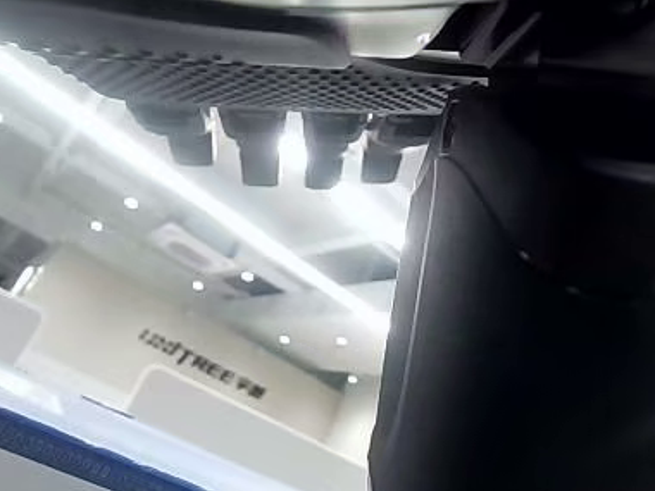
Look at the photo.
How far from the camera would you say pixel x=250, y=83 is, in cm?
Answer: 9.3 cm
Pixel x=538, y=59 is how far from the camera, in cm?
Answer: 4.7 cm
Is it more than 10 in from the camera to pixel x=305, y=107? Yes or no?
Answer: no
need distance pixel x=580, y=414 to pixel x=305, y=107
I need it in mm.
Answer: 88 mm
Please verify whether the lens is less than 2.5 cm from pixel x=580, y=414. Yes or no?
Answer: no
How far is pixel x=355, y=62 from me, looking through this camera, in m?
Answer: 0.077 m
